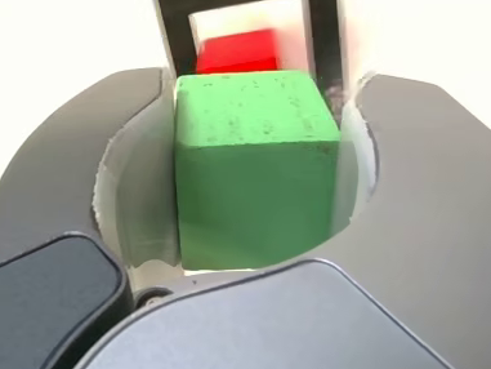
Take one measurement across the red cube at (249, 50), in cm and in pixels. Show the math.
True size ≈ 4.4 cm
Endpoints: (199, 54), (280, 48)
Apparent size = √((280 - 199)² + (54 - 48)²) = 81 px
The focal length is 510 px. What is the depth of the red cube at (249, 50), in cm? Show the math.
Depth = focal length · true size / apparent size = 510 · 4.4 / 81 = 27.7 cm
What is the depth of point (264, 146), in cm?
11.0
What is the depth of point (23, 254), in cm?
7.3
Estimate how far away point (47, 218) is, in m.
0.078
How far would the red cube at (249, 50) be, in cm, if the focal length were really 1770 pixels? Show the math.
Depth = focal length · true size / apparent size = 1770 · 4.4 / 81 = 96.1 cm
